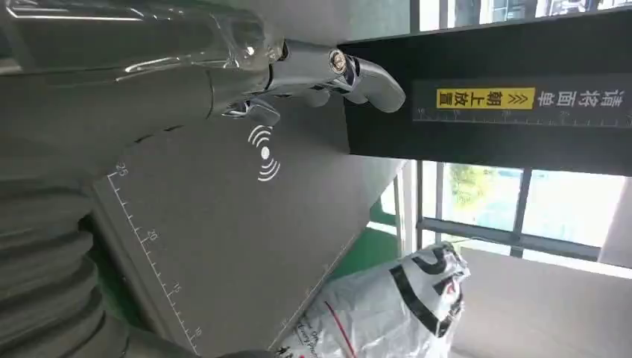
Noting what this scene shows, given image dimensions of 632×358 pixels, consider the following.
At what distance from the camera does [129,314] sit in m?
0.212

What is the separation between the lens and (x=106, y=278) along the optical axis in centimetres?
19.6
